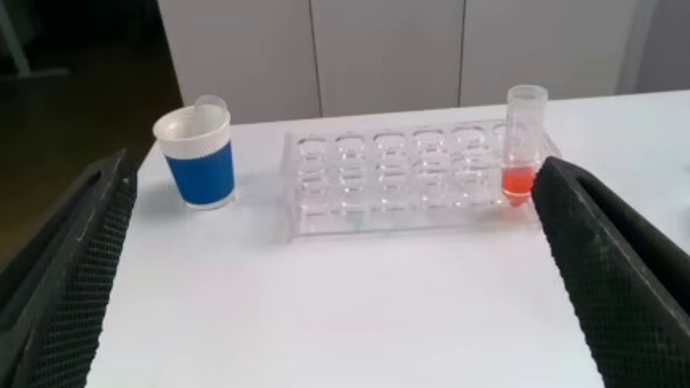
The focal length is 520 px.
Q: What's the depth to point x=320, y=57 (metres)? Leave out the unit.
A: 1.462
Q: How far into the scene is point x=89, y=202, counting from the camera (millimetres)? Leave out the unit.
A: 93
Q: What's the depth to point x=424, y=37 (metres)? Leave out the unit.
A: 1.429
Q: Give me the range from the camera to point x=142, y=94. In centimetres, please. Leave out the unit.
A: 275.1
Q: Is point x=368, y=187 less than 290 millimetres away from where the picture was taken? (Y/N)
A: N
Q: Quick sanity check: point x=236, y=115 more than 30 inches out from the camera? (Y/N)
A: Y
